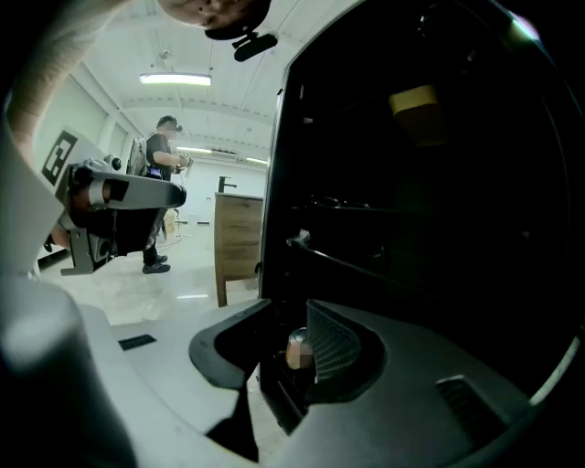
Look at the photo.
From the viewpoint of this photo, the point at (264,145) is 438.5 centimeters away.
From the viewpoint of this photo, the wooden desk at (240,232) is 84.1 centimeters away.
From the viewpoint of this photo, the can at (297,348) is 25.5 centimeters away.
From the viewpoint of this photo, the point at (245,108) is 242.8 centimeters away.
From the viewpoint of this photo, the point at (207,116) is 256.6 centimeters away.
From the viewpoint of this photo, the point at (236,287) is 113.1 centimeters away.
